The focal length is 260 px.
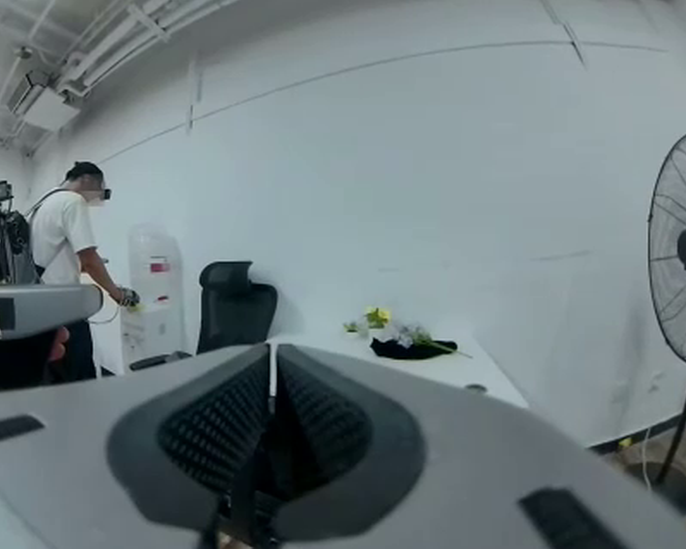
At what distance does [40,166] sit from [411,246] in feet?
17.231

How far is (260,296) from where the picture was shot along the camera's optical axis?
121.2 cm

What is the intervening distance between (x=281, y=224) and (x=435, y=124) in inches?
35.31

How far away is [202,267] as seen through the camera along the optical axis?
1405mm

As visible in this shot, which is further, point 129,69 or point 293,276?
point 129,69

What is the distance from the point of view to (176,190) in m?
1.409

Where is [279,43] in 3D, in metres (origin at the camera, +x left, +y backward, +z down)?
(0.327, -1.183, -1.434)

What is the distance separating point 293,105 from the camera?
3.935ft

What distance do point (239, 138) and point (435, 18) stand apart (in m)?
1.342

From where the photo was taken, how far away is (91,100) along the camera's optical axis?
1660mm

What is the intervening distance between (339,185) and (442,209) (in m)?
0.481

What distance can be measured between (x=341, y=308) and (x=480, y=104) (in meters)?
1.164

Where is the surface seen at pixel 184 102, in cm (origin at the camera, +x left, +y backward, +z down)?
(110.9, -135.3, -122.6)

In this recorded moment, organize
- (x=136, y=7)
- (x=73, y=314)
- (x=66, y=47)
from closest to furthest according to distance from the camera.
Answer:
(x=73, y=314) → (x=136, y=7) → (x=66, y=47)

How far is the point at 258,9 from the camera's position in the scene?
1.184m

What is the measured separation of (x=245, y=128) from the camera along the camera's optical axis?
1267 mm

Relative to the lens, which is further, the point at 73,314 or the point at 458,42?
the point at 458,42

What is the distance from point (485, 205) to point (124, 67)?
11.243ft

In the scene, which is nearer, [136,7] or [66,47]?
[136,7]

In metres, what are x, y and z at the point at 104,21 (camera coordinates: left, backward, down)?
(1.830, -0.841, -1.979)

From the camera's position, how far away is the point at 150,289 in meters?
1.262

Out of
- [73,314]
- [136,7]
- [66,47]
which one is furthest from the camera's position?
[66,47]

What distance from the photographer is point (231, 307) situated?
1.254m
